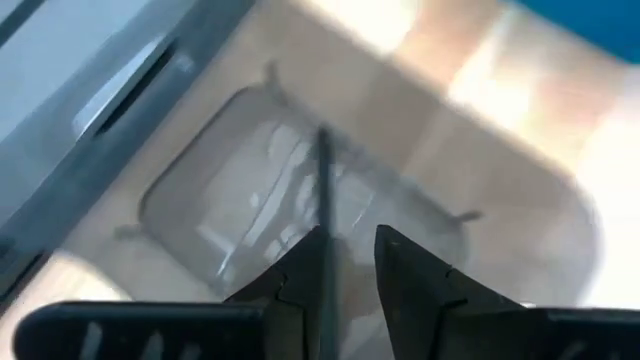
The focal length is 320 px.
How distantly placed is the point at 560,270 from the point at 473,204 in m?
0.062

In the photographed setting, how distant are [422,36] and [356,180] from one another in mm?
111

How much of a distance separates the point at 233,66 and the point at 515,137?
18.6 cm

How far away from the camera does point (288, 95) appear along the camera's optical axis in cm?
20.6

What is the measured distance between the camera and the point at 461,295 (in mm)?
61

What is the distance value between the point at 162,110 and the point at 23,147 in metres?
0.088

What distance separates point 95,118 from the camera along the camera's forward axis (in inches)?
5.39

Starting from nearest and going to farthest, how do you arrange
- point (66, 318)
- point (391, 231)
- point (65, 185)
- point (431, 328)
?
point (66, 318)
point (431, 328)
point (391, 231)
point (65, 185)

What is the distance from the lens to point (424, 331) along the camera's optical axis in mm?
66

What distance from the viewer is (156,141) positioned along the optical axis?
0.197 meters

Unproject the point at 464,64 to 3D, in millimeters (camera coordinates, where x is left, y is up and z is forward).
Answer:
(-94, 79, 214)

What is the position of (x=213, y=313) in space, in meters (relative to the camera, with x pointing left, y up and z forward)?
(0.012, -0.014, 0.034)

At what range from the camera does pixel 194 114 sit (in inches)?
7.90

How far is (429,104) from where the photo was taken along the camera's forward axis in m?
0.207

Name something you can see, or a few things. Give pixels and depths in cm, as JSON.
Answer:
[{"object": "black pen", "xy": [322, 200], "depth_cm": 19.1}, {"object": "grey bin", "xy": [299, 200], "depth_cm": 19.2}]

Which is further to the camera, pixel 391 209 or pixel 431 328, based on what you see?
pixel 391 209

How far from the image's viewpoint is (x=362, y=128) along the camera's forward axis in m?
0.203

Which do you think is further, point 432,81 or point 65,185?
point 432,81
